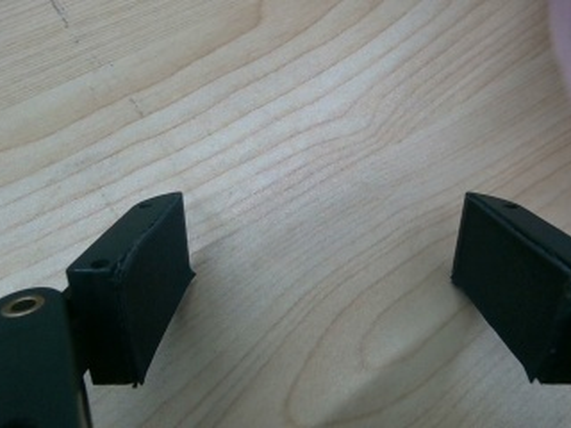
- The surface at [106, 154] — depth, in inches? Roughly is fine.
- Maybe 5 inches.
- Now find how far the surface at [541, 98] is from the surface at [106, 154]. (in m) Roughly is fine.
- approx 0.15 metres
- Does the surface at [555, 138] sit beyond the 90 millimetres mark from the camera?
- Yes.
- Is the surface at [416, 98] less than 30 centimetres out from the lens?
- Yes.
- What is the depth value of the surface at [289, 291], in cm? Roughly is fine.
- Looks like 10 centimetres.
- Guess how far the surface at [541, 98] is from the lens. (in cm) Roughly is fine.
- Close to 13 centimetres.
